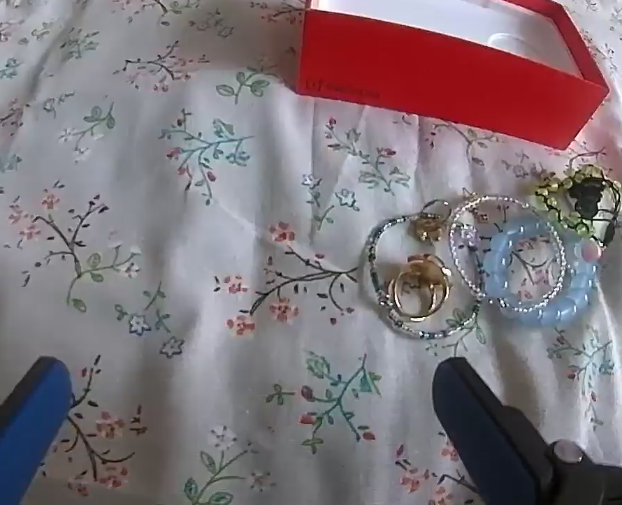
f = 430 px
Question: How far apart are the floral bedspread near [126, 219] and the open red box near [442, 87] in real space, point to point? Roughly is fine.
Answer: 175mm.

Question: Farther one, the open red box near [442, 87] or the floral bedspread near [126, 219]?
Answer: The open red box.

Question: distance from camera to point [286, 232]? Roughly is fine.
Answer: 188mm.

